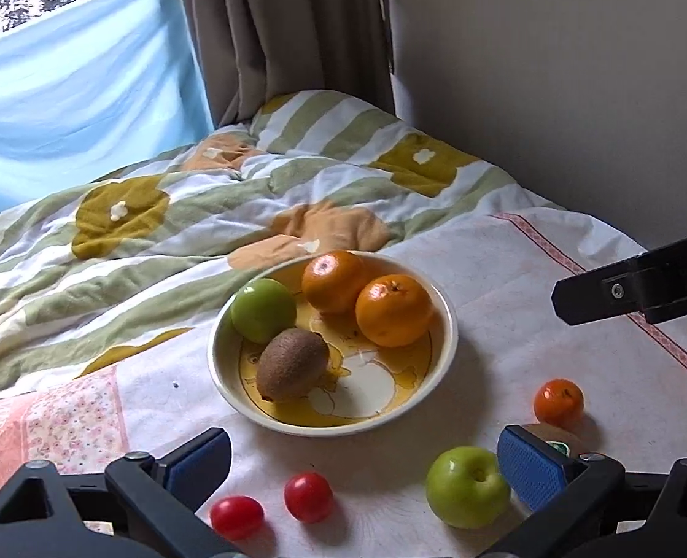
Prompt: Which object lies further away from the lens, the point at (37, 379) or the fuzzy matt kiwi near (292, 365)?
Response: Looks like the point at (37, 379).

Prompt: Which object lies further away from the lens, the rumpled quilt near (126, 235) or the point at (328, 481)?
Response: Looks like the rumpled quilt near (126, 235).

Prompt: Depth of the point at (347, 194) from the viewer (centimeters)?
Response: I'd estimate 89 cm.

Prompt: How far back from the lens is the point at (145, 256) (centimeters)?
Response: Roughly 84 cm.

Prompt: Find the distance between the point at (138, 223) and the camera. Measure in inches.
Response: The camera is 35 in from the point at (138, 223).

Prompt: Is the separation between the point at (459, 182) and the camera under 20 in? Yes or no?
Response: no

